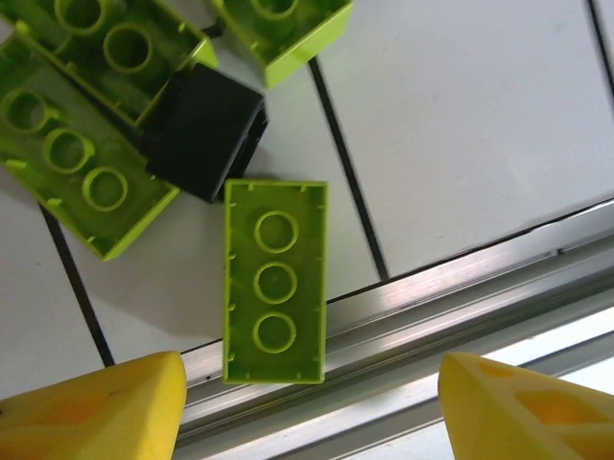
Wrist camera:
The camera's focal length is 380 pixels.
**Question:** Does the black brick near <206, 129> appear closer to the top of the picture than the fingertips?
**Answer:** Yes.

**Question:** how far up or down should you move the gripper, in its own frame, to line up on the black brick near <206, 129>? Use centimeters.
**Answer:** Move the gripper 5.3cm up.

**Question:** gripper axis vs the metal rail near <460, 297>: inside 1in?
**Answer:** No

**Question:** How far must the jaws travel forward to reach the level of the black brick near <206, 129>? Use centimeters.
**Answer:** Estimated 2.9cm.

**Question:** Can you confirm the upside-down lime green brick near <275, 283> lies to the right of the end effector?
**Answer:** No

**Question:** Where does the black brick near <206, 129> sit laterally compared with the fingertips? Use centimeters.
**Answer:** Maybe 2.7cm left.

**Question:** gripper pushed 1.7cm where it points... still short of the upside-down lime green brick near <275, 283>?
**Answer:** Yes

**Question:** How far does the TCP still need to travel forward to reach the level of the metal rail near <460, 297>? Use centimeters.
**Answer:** That'd be 4.3cm.

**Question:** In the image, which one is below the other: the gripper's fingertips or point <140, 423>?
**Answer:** Point <140, 423> appears below the gripper's fingertips in the image.

